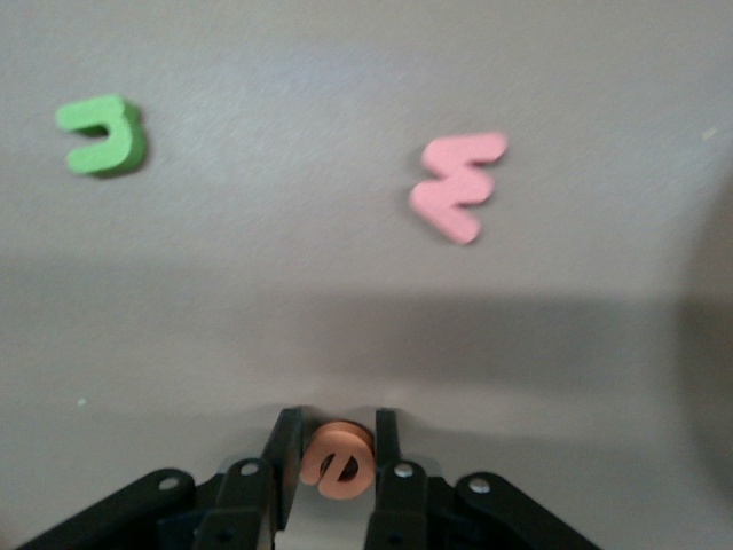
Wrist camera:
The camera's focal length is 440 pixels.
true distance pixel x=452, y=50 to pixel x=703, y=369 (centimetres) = 13.9
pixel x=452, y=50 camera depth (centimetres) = 14.7
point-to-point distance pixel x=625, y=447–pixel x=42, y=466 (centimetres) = 21.8
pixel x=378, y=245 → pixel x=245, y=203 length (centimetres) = 4.9
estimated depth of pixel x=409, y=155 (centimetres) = 15.1
